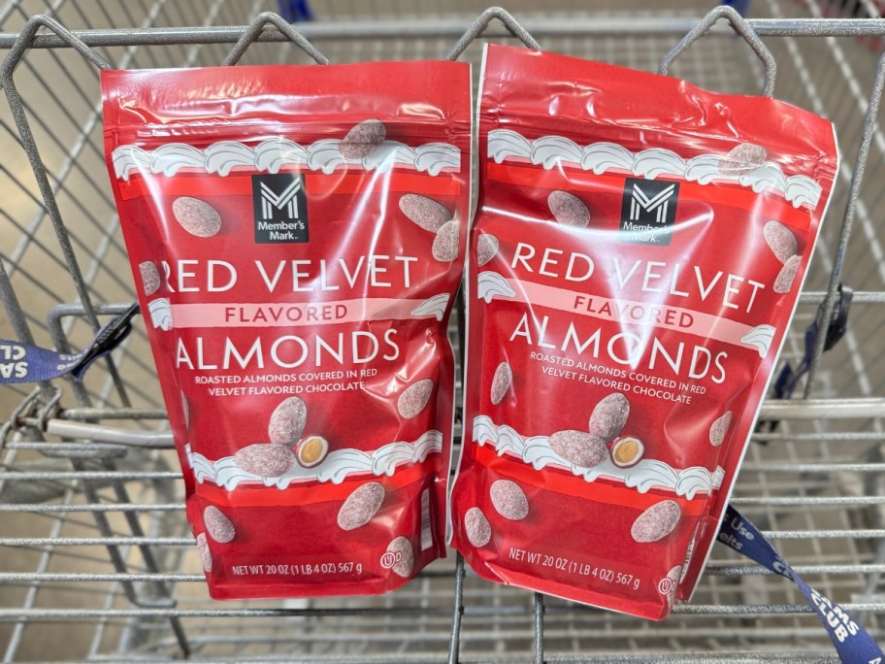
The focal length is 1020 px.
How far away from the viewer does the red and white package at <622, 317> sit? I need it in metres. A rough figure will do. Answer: About 0.50 m from the camera.
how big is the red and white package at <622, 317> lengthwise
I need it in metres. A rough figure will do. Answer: Roughly 0.26 m.
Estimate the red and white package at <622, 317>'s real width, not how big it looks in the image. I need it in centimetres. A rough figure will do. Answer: roughly 16 cm
